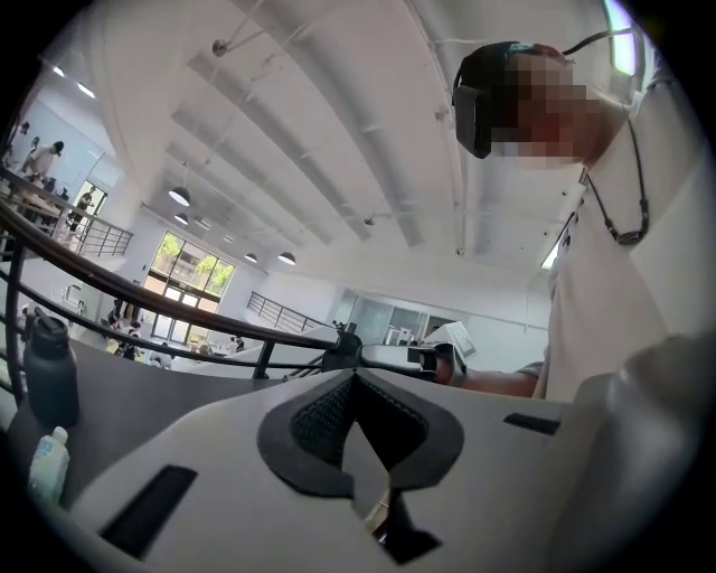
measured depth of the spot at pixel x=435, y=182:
2.29 meters.
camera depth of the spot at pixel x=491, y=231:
2.48 meters.
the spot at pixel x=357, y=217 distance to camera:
3.86 meters.
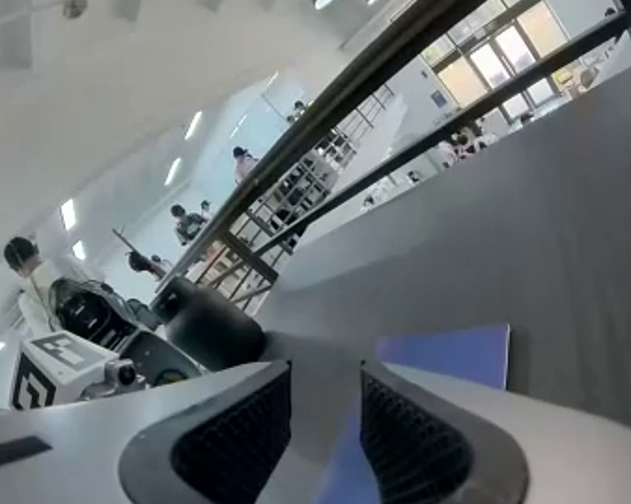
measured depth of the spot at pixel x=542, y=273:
0.21 meters.
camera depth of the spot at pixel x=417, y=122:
6.11 meters.
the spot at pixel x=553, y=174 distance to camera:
0.26 meters.
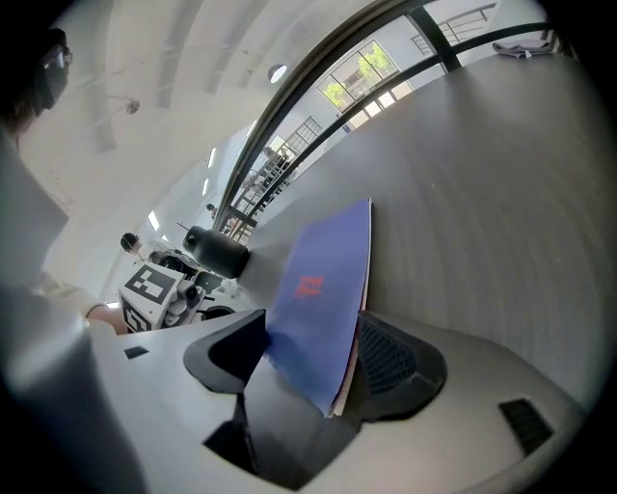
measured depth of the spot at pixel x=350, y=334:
0.10 meters.
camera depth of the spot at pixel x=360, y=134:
0.30 meters.
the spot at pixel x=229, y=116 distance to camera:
2.84 meters.
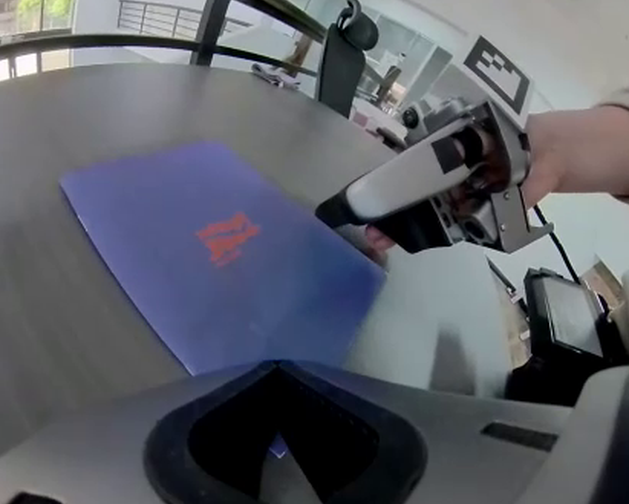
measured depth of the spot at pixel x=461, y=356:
0.20 meters.
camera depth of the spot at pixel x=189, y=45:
0.43 meters.
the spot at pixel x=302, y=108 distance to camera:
0.49 meters.
